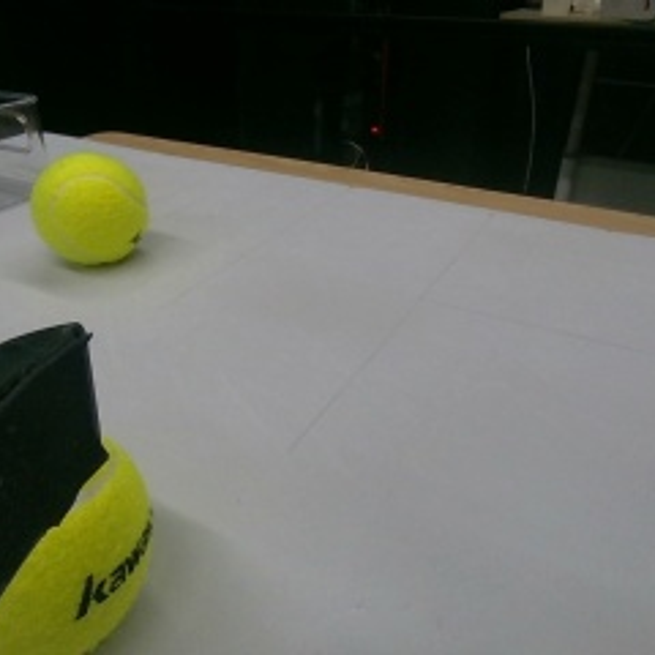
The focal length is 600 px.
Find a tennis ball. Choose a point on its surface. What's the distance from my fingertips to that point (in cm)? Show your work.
Where the fingertips would meet: pixel (384, 361), depth ≈ 11.2 cm
Tennis ball: pixel (85, 197), depth ≈ 32.8 cm
Ahead = object depth - fingertip depth = 32.8 - 11.2 = 21.6 cm
Right of the fingertips ≈ -14.8 cm
Down from the fingertips ≈ -7.8 cm
Distance = √(ahead² + right² + down²) = √(21.6² + (-14.8)² + (-7.8)²) = 27.3 cm
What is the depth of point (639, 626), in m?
0.170
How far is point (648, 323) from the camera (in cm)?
31.3
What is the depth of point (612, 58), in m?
1.426
